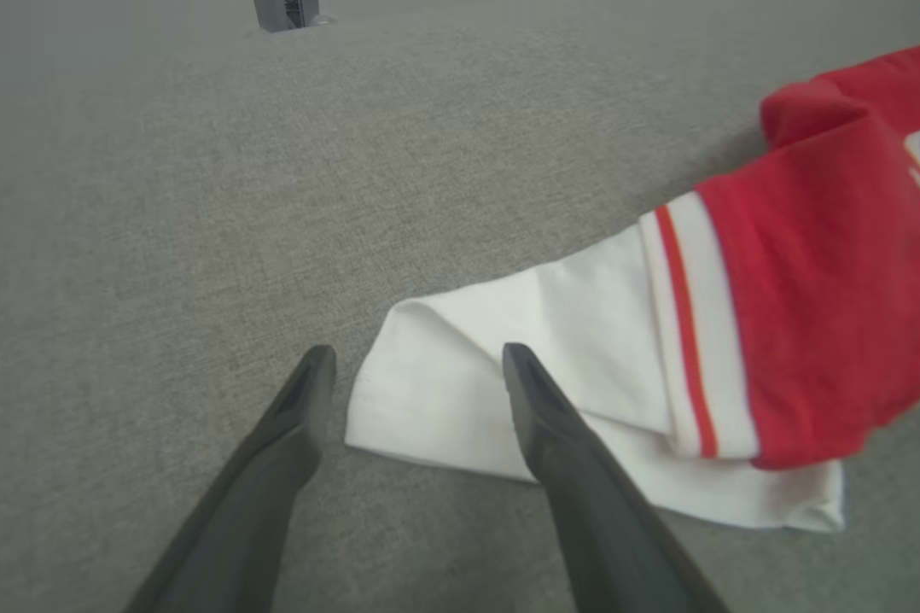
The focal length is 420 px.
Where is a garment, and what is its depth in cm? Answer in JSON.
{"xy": [743, 331], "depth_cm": 9.7}
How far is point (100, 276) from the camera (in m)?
0.128
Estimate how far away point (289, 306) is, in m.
0.125
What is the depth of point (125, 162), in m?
0.156
